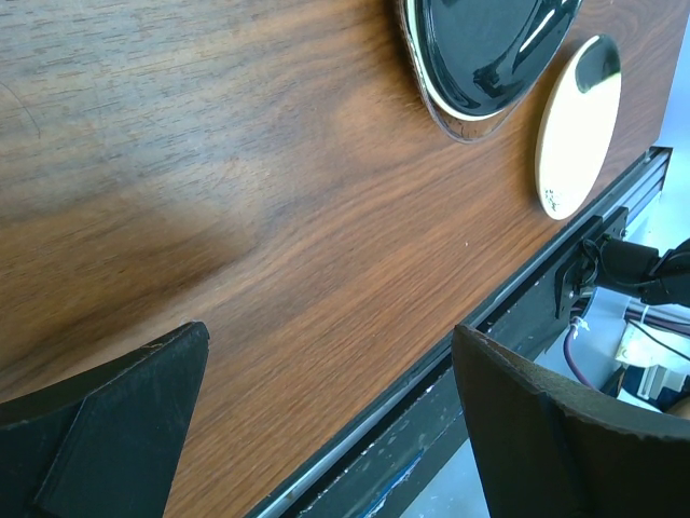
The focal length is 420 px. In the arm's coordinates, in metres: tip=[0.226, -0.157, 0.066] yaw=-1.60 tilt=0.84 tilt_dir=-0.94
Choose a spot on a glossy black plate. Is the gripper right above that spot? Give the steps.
Glossy black plate: at (485, 49)
Going straight down, the gripper lands at: (246, 281)
Offset right in the image ≈ 0.141 m
Offset up in the image ≈ 0.103 m
Image right, in the arm's axes = (cos(yaw), sin(yaw)) = (cos(-1.60), sin(-1.60)) = (-0.029, -1.000)
Image up, in the arm's axes = (-sin(yaw), cos(yaw)) = (1.000, -0.029)
Move = offset right · image right + offset up · image up = 0.141 · (-0.029, -1.000) + 0.103 · (1.000, -0.029) = (0.099, -0.144) m
Target = tip + move = (0.226, -0.157) + (0.099, -0.144) = (0.325, -0.301) m
Distance to move = √(0.099² + (-0.144)²) = 0.175 m
Lined up (within 0.02 m)? 0.175 ≥ 0.02, so no
